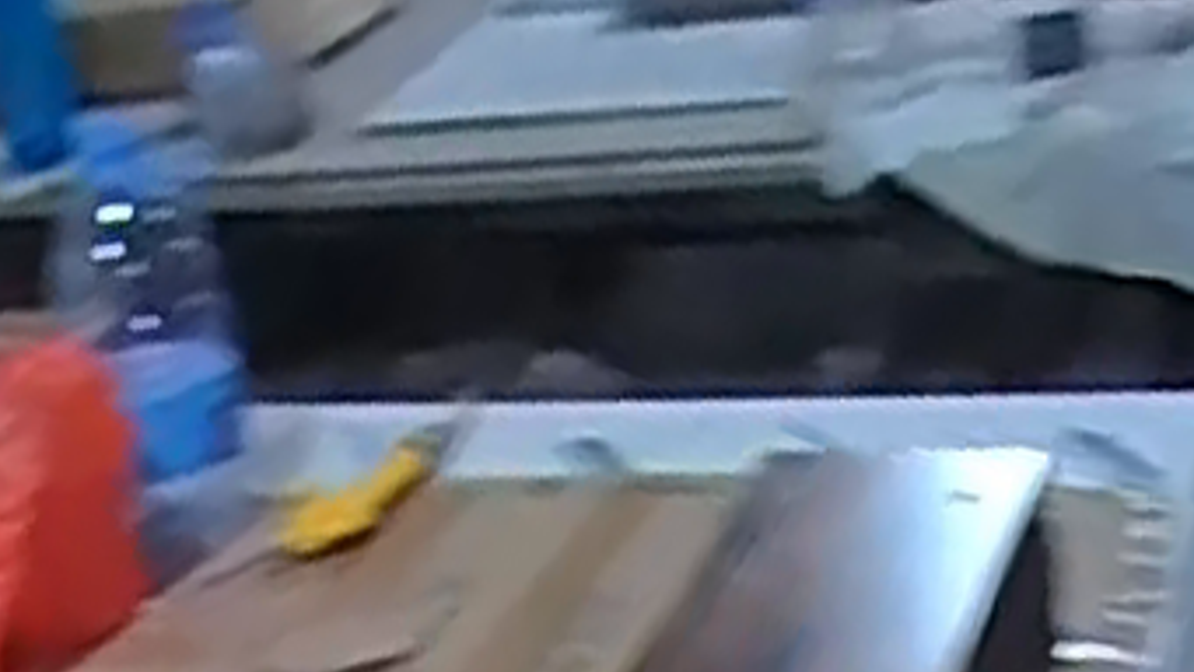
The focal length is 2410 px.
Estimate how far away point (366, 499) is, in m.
1.390
